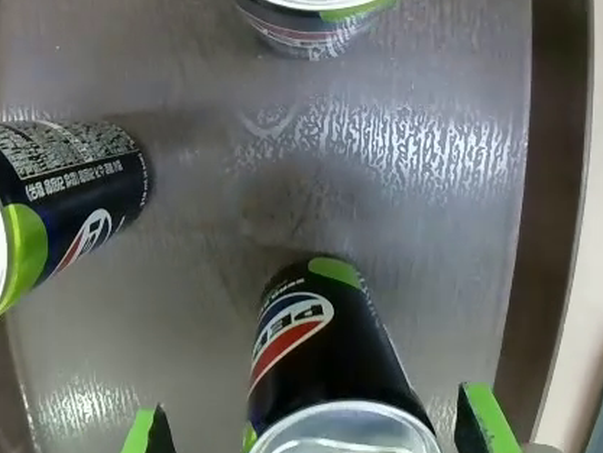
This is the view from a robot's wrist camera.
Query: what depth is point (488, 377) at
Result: ~24.5 cm
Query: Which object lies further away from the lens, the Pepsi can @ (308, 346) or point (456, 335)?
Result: Point (456, 335)
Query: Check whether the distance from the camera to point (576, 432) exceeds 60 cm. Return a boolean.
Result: False
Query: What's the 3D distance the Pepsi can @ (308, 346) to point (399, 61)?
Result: ~13.2 cm
